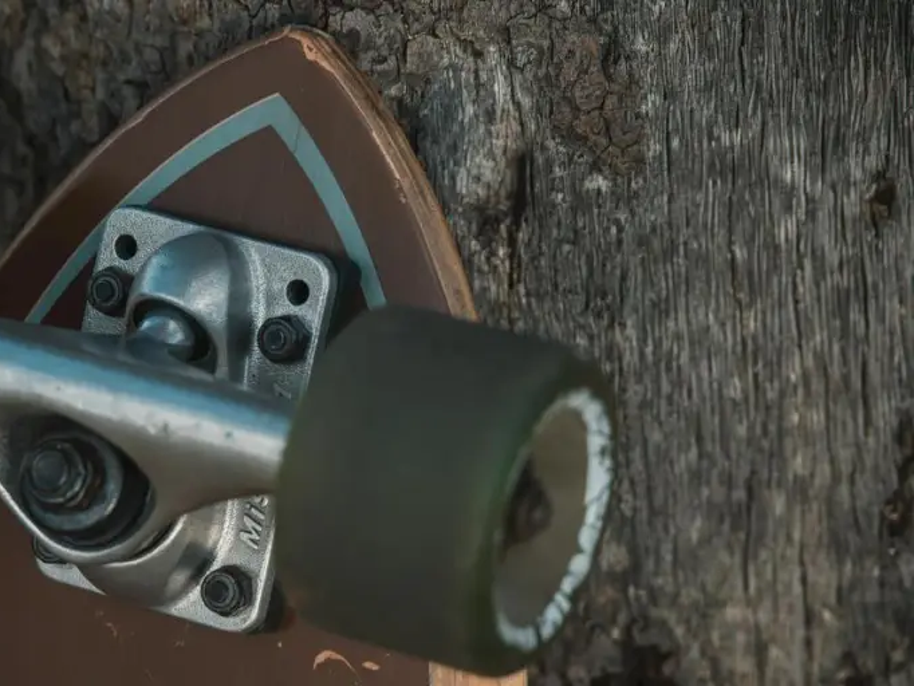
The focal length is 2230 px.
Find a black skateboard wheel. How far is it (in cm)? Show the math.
Location: (444, 489)
Edge pixels: (416, 653), (471, 324)
Size in pixels = sqrt((471 - 416)^2 + (653 - 324)^2) = 334 px
Actual size: about 5.7 cm
Distance = focal length * actual size / size in pixels = 2230 * 5.7 / 334 = 38.1 cm
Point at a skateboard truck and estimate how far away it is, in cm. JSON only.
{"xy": [102, 402], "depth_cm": 41.2}
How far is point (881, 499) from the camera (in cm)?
51.8
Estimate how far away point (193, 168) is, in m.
0.507
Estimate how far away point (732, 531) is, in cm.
52.7
